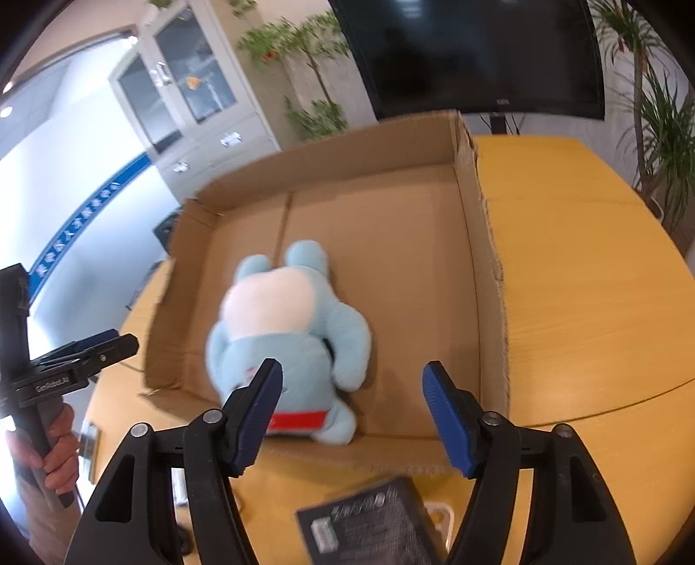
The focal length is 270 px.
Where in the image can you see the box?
(482, 270)

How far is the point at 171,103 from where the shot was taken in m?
0.901

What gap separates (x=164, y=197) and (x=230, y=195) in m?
1.362

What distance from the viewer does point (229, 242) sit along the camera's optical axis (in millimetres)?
433

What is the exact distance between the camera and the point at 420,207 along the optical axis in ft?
1.028

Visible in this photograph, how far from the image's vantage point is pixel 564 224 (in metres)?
0.334

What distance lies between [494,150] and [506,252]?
0.426 metres

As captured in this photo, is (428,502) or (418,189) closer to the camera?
(428,502)

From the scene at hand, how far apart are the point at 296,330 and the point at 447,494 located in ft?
0.702

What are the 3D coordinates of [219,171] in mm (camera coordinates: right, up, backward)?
(-674, 600, -1196)

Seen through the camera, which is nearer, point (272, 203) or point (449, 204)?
point (449, 204)

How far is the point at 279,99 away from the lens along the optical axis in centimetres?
106.5

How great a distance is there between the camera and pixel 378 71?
2.647 ft

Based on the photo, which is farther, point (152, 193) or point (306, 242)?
point (152, 193)

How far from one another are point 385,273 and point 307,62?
4.512 ft

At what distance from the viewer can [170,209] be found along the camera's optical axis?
4.587ft

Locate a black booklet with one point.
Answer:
(369, 526)

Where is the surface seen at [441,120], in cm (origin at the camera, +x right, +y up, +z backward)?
(11.6, 20.3, -26.8)

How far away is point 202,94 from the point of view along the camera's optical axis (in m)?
0.888
